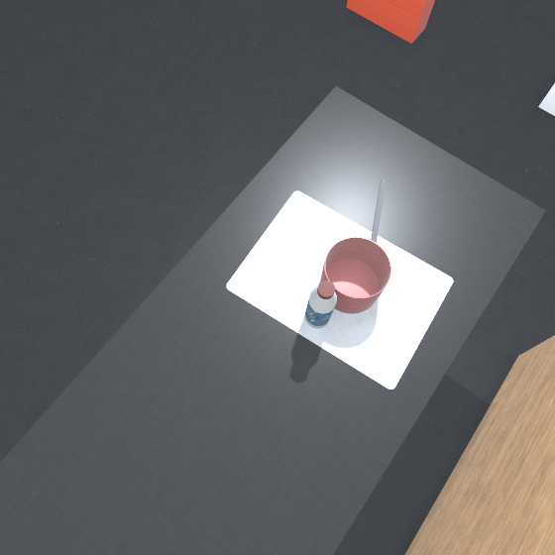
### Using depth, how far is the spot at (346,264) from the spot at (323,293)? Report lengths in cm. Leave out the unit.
20.2

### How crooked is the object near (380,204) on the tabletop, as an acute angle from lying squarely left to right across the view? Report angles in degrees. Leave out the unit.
78

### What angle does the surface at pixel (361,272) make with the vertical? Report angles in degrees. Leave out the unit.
90

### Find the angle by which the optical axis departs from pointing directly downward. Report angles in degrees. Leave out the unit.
23

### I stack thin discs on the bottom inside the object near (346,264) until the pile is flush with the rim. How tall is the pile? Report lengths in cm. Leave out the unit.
8.9

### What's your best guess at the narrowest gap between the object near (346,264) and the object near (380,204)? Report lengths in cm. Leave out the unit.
2.0

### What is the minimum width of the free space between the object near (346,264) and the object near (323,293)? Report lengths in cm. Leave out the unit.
0.8

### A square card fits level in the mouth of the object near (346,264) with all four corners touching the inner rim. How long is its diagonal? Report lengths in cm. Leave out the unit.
12.2

